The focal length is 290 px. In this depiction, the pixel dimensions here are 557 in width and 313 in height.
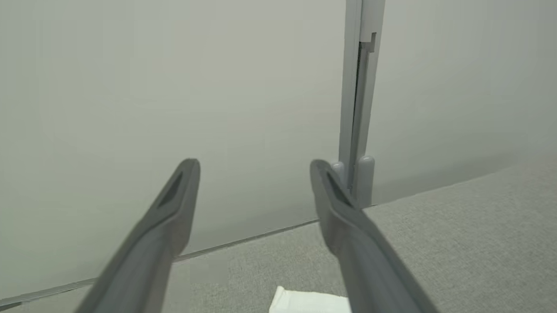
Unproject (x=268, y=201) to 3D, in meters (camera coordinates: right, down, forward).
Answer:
(-0.021, 0.098, 0.621)

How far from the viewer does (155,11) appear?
38.1cm

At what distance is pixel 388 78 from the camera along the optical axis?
529 mm

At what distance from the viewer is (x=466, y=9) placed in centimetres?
48.6

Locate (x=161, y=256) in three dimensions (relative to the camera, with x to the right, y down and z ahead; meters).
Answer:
(-0.029, 0.025, 0.070)

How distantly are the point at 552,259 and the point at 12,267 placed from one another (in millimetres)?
874

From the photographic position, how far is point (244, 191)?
589mm

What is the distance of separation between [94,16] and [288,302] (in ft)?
1.393

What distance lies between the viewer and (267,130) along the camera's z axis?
1.725 ft

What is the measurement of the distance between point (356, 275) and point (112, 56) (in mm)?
453

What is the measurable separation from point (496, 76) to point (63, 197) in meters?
0.863

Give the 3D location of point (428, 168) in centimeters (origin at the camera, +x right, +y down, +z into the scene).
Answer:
(35.0, 2.7, 68.1)

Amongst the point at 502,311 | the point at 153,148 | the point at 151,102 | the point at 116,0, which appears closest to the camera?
the point at 502,311

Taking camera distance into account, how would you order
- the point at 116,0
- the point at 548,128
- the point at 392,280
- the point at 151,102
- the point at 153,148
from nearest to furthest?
the point at 392,280, the point at 116,0, the point at 151,102, the point at 153,148, the point at 548,128

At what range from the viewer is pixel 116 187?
51.6 cm

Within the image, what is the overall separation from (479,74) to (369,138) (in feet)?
0.798

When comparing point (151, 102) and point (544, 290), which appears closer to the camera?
point (544, 290)

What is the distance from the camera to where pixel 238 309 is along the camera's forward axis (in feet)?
0.846

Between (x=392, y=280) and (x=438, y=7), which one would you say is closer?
(x=392, y=280)

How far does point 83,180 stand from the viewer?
1.621 feet

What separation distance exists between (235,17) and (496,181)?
422mm

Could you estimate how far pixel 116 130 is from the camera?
1.506 ft

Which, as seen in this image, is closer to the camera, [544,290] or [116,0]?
[544,290]
